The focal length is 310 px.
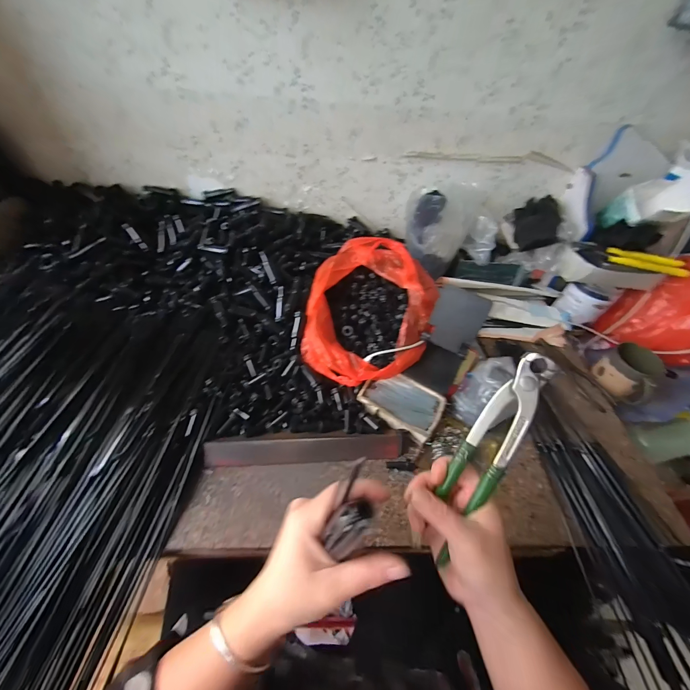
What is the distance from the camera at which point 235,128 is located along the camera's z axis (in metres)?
0.618

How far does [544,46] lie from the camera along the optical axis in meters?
0.530

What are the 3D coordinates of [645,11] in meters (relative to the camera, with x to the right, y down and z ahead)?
(0.478, -0.530, 0.492)

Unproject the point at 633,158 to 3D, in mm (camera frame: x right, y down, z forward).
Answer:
(614, -397, 661)

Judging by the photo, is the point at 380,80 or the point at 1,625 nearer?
the point at 1,625

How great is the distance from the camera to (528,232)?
680mm

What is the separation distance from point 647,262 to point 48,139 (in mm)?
1229

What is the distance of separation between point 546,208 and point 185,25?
2.432 feet

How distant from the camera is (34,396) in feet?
1.365

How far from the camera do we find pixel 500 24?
19.48 inches

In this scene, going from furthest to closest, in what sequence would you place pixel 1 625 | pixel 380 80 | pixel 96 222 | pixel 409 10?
1. pixel 96 222
2. pixel 380 80
3. pixel 409 10
4. pixel 1 625

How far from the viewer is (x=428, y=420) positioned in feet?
1.625

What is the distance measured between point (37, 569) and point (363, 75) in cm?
84.4

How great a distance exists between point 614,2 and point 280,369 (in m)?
0.789

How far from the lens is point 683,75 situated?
55.5cm

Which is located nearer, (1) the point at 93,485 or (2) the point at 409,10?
(1) the point at 93,485

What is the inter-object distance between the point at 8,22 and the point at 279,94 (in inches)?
16.23

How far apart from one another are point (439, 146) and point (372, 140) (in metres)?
0.138

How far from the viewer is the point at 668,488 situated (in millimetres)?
1061

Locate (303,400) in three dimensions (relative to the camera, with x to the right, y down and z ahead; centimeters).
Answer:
(-6.8, 9.1, 50.8)

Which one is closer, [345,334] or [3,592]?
[3,592]

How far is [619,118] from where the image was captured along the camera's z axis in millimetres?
603

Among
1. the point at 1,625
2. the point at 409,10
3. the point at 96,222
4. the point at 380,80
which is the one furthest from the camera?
the point at 96,222
